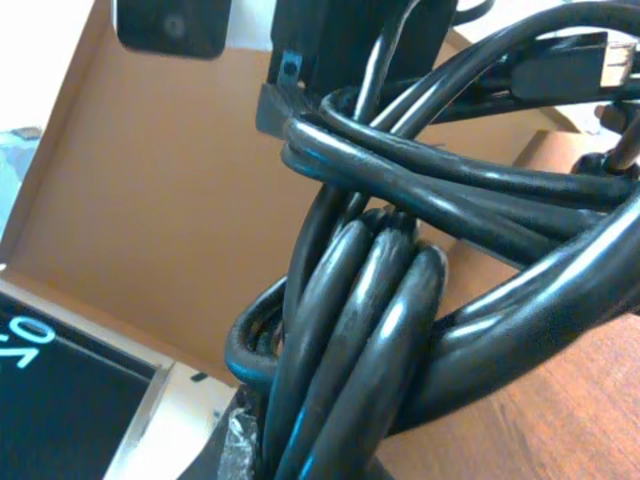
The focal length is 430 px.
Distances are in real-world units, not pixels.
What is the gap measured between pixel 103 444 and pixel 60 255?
38.8 cm

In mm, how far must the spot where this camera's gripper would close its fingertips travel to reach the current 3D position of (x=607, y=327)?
526

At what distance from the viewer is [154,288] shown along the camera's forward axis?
2.968ft

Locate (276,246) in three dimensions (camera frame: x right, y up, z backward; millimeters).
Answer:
(-90, -12, -889)

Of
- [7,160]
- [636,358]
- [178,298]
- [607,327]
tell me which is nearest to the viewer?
[636,358]

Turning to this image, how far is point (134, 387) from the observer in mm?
878

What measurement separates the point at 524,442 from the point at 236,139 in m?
0.656

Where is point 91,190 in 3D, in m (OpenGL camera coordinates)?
(-0.449, 0.098, -0.825)

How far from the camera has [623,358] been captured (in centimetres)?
46.7

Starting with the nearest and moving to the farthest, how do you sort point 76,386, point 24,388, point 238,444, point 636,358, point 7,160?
point 238,444 → point 636,358 → point 24,388 → point 76,386 → point 7,160

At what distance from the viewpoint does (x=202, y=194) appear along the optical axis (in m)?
0.843

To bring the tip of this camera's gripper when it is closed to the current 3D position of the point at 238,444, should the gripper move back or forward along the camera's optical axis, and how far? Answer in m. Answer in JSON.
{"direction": "back", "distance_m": 0.033}

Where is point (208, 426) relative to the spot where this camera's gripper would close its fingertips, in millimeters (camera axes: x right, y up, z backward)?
(-212, -329, -736)

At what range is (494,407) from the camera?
1.923ft

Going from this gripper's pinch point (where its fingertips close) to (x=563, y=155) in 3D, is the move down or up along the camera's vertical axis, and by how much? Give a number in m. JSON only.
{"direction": "up", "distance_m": 0.175}

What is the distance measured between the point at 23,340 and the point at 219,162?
0.522 meters

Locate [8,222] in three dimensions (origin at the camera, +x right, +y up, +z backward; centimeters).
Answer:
(-60.5, 3.5, -80.7)

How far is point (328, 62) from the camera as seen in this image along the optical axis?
181mm

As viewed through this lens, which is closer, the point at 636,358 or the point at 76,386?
the point at 636,358

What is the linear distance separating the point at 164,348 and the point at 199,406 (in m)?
0.165

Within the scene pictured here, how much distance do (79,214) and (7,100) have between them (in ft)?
5.125

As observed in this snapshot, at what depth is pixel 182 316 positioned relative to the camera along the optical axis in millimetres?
931

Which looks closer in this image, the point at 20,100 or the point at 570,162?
the point at 570,162

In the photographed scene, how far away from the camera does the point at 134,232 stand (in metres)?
0.861

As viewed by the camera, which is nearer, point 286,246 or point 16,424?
point 16,424

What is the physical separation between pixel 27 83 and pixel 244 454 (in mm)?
2390

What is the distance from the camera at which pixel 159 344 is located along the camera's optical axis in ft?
3.124
